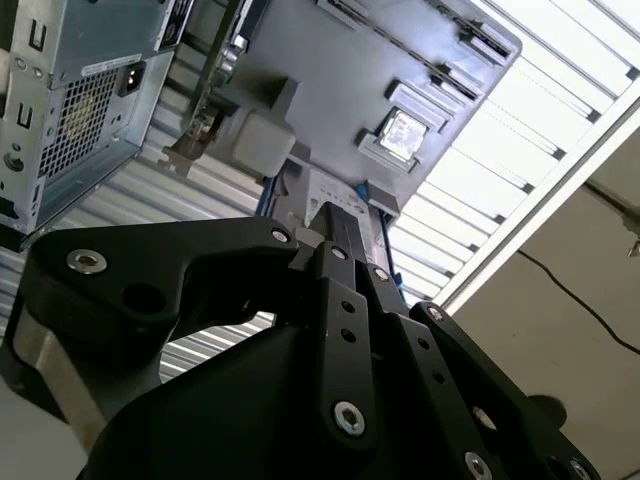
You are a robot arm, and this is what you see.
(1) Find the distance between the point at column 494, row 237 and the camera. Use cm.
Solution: 40.9 cm from the camera.
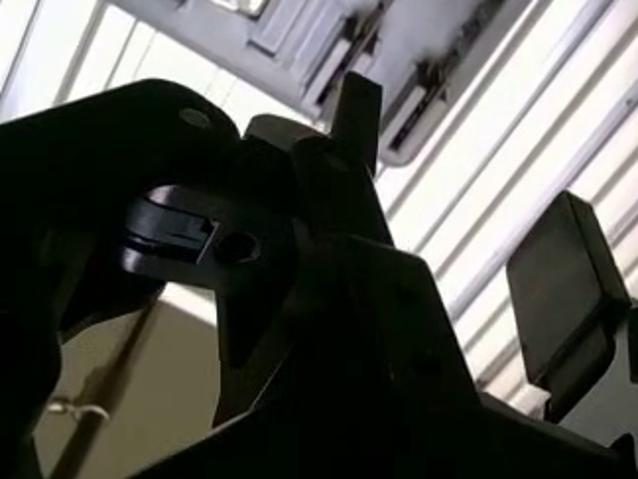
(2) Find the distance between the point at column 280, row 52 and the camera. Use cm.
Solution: 32.4 cm from the camera.
